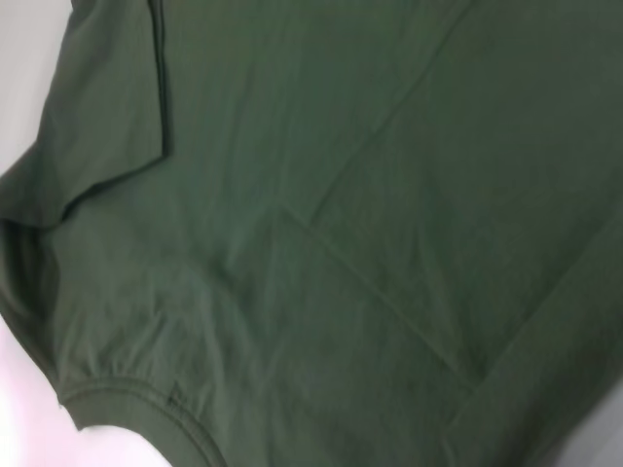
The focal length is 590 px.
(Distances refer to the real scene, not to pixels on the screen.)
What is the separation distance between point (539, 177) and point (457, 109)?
4.6 cm

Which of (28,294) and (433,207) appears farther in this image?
(28,294)

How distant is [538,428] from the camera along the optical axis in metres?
0.19

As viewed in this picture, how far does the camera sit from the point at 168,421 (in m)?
0.30

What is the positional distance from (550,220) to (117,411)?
0.840ft

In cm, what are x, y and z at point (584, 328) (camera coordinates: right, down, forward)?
(8.2, 2.9, 18.3)

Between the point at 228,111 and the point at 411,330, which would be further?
the point at 228,111

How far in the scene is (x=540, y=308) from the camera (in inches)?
7.59

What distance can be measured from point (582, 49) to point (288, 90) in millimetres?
143

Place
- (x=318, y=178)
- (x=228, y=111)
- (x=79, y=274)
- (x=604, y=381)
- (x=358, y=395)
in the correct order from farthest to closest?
(x=79, y=274), (x=228, y=111), (x=318, y=178), (x=358, y=395), (x=604, y=381)

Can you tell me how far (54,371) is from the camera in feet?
1.28

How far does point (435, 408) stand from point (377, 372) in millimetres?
28

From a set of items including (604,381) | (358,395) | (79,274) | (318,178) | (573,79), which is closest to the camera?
(604,381)

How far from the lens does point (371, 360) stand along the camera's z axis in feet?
0.76

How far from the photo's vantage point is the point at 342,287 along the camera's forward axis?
0.814 feet

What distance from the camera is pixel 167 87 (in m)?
0.38

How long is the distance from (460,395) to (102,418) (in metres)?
0.23

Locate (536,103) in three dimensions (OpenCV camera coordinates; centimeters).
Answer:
(7.7, -4.6, 20.9)

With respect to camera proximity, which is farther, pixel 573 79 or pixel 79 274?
pixel 79 274

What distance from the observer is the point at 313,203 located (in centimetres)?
27.0

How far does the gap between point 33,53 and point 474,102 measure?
18.23 inches

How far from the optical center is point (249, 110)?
31.7cm

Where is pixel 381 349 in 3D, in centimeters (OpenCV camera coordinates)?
(2.5, 4.5, 22.9)
